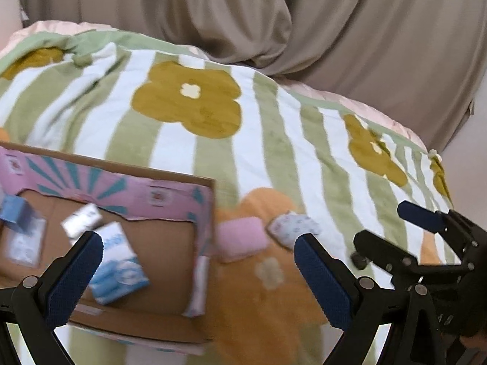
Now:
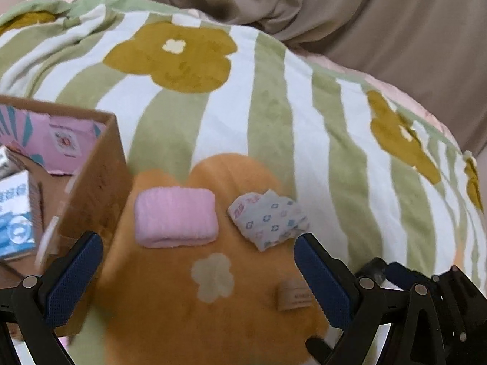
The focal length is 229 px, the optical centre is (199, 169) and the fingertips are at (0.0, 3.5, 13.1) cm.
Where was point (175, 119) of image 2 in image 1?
[216, 164]
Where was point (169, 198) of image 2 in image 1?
[237, 228]
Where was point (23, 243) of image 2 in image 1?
[137, 283]
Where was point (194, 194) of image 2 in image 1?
[250, 222]
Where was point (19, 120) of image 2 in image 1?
[104, 179]
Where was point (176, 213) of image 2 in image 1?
[243, 236]
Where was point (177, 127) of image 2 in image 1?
[220, 170]
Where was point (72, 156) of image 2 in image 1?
[159, 206]
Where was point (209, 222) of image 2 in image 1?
[263, 238]
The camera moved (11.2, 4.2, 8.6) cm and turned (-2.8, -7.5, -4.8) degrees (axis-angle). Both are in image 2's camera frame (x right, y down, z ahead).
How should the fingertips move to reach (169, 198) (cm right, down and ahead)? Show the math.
Same point in image 1: (237, 228)
Lens distortion: small
Without the rotation = (237, 228) rotated by (2.8, 7.5, 4.8) degrees = (263, 222)
Shift in x = 263 - 169 = 94 px
Pixels from centre = 263 - 199 = 64 px
Depth = (focal length * move right - pixels from centre * move ahead) / shift = (229 * 11.2 - 64 * 8.6) / 94 = (2564.8 - 550.4) / 94 = 2014.4 / 94 = 21.4 cm
Right of the camera = (x - centre x) * depth / focal length = (169 - 199) * 21.4 / 229 = -2.8 cm
Down from the camera = (y - centre y) * depth / focal length = (198 - 169) * 21.4 / 229 = 2.7 cm
Offset = (right, down, depth) - fingertips = (-2.8, 2.7, 21.4) - (0.0, 3.5, 13.1) = (-2.8, -0.8, 8.3) cm
Would closing now pinch that exact spot? no
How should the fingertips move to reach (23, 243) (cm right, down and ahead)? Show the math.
Same point in image 1: (137, 283)
Lens distortion: too large to triangulate
Estimated depth: about 15.6 cm
Right of the camera: about -16.2 cm
Down from the camera: about 6.8 cm
Offset = (right, down, depth) - fingertips = (-16.2, 6.8, 15.6) - (0.0, 3.5, 13.1) = (-16.2, 3.3, 2.5) cm
Would closing now pinch that exact spot? no
